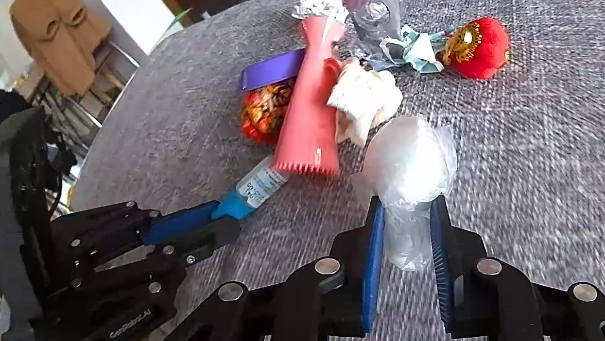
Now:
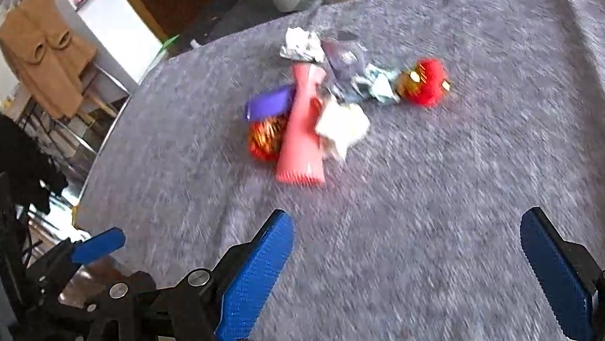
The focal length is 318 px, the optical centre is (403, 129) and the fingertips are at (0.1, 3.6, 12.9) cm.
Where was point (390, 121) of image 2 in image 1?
[431, 98]
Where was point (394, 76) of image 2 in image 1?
[437, 38]
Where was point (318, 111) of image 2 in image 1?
[334, 77]
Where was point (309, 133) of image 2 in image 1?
[320, 107]
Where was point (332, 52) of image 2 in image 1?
[356, 6]
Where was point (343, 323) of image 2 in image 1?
out of view
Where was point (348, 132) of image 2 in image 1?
[373, 108]
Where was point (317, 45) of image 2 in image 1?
[338, 3]
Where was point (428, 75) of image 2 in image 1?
[484, 35]
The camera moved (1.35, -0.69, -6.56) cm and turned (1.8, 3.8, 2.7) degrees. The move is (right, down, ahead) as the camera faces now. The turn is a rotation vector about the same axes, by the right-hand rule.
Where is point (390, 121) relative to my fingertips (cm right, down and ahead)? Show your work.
In image 1: (431, 98)
Lens distortion: small
Corrected for the turn = (431, 98) rotated by (-1.8, -3.8, -2.7) degrees = (409, 107)
Parallax in x = 409 - 390 = 19 px
Pixels from centre = 409 - 403 = 6 px
Depth = (focal length * move right - pixels from centre * move ahead) / parallax = (318 * 1.35 - 6 * (-6.56)) / 19 = (429.3 - (-39.36)) / 19 = 468.66 / 19 = 24.7 cm
Right of the camera = (x - centre x) * depth / focal length = (390 - 403) * 24.7 / 318 = -1.0 cm
Down from the camera = (y - centre y) * depth / focal length = (121 - 129) * 24.7 / 318 = -0.6 cm
From the fingertips = (right, down, depth) - fingertips = (-1.0, -0.6, 24.7) - (0.1, 3.6, 12.9) = (-1.1, -4.2, 11.8) cm
Would closing now pinch that exact spot? no
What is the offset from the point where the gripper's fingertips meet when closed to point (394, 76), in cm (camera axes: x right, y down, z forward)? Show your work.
In image 1: (437, 38)
Lens distortion: small
Corrected for the turn = (437, 38) rotated by (-1.8, -3.8, -2.7) degrees = (412, 48)
Parallax in y = 48 - 76 = -28 px
Pixels from centre = 48 - 129 = -81 px
Depth = (focal length * move down - pixels from centre * move ahead) / parallax = (318 * (-0.69) - (-81) * (-6.56)) / (-28) = (-219.42 - 531.36) / (-28) = -750.78 / (-28) = 26.8 cm
Right of the camera = (x - centre x) * depth / focal length = (394 - 403) * 26.8 / 318 = -0.8 cm
Down from the camera = (y - centre y) * depth / focal length = (76 - 129) * 26.8 / 318 = -4.5 cm
From the fingertips = (right, down, depth) - fingertips = (-0.8, -4.5, 26.8) - (0.1, 3.6, 12.9) = (-0.9, -8.1, 13.9) cm
Would closing now pinch that exact spot? no
